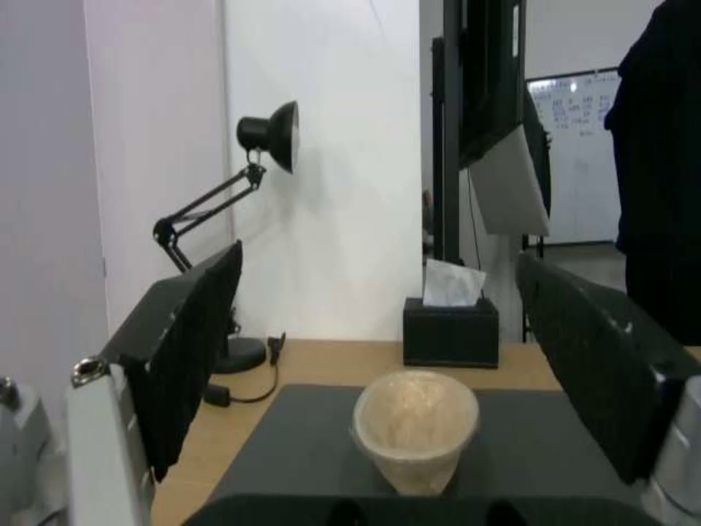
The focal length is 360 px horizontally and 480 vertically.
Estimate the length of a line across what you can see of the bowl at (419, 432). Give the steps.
Actual span ~ 14.6 cm
Edge pixels: (357, 401), (461, 453)
Span in pixels = sqrt((461 - 357)**2 + (453 - 401)**2) = 116 px
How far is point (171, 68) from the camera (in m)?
0.977
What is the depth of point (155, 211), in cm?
102.5
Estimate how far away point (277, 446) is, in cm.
52.6
